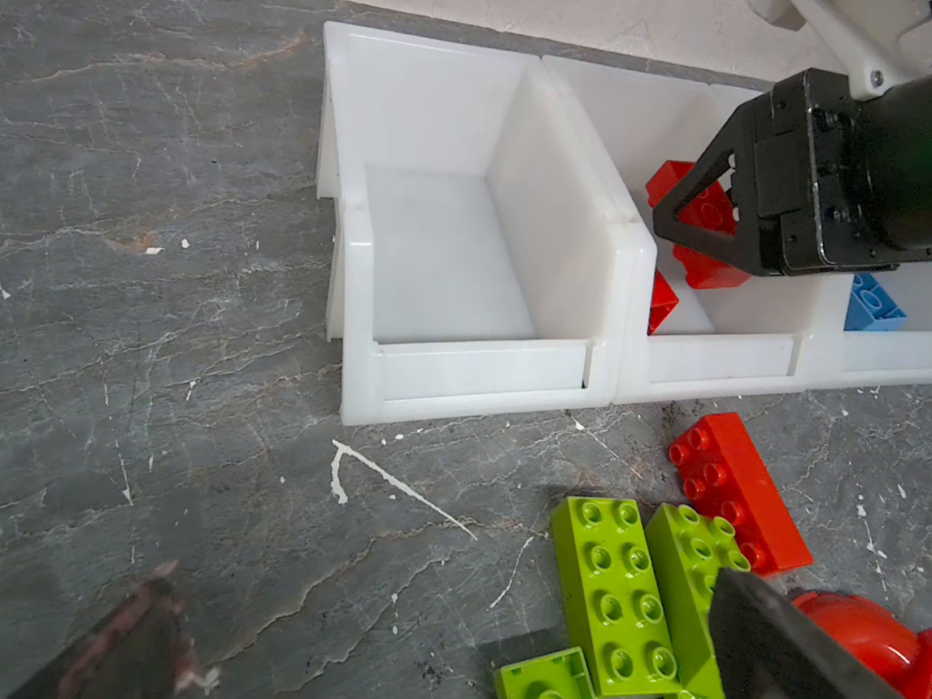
> Would the gripper fingertips overshoot the small blue brick near (873, 310) given a forward move of 12 centimeters? Reply YES or NO.
NO
> is the robot's gripper to the right of the small blue brick near (873, 310)? Reply YES or NO.
NO
